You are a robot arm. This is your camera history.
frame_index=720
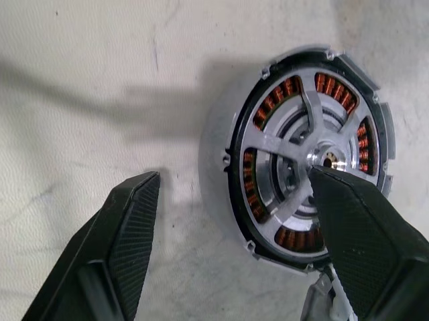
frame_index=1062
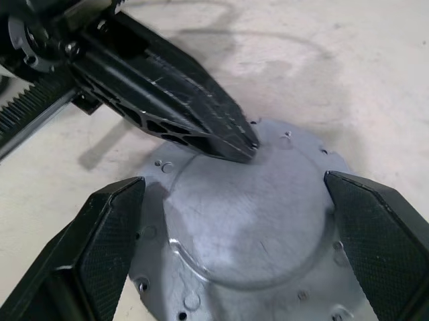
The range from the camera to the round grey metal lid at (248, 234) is 9.1 cm.
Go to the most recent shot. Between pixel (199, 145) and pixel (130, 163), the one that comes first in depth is pixel (199, 145).
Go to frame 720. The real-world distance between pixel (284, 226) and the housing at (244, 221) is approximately 2.0 cm.
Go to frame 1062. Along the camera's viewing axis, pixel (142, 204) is 9.8 cm out.
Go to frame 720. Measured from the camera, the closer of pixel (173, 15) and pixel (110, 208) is pixel (110, 208).
